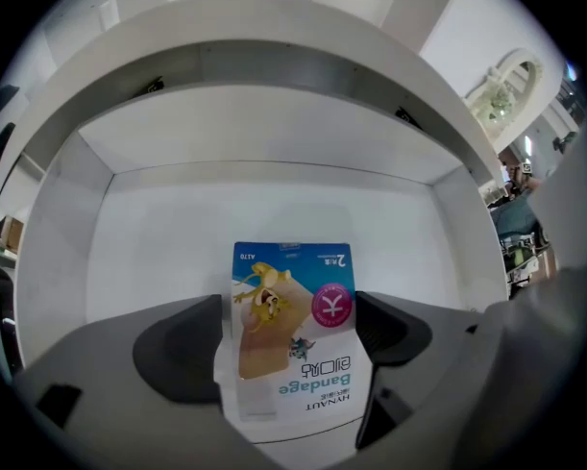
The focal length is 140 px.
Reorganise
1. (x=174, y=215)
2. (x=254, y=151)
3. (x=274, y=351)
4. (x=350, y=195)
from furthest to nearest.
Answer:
(x=350, y=195) > (x=254, y=151) > (x=174, y=215) > (x=274, y=351)

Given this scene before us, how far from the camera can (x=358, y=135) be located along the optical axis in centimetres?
11.4

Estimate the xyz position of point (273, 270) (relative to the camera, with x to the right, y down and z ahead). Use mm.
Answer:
(-13, 24, 94)

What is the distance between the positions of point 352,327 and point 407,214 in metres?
0.163

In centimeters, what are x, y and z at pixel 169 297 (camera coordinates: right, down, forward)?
(-9.7, 5.0, 8.9)

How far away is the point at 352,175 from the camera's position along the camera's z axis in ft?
0.523

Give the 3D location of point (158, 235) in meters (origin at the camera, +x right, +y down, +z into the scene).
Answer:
(-0.117, 0.002, 0.099)

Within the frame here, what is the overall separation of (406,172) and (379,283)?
0.549 ft

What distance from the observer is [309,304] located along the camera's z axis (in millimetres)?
89

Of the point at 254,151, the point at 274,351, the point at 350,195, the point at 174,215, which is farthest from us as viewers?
the point at 350,195

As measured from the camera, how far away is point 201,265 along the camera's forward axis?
0.102 meters

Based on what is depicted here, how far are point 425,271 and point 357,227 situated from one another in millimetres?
119

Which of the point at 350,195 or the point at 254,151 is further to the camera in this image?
the point at 350,195

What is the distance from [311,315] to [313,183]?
121 millimetres

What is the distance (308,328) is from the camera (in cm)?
8.5

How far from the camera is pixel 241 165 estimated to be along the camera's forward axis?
0.133m

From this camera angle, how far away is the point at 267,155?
13.5 centimetres

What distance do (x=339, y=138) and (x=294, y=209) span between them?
0.270 ft

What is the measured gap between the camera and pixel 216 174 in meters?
0.125

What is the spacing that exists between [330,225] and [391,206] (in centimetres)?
9.7

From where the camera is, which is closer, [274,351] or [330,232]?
[274,351]

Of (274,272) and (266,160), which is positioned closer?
(274,272)

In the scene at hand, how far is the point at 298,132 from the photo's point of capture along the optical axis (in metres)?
0.111
